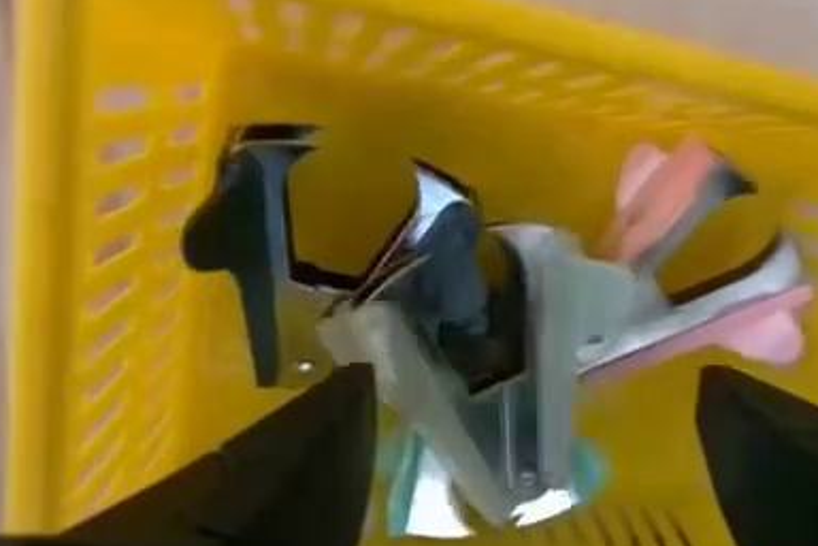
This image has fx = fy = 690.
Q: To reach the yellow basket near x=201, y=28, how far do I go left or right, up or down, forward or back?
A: Should be 0.054 m left, 0.056 m up and 0.020 m forward.
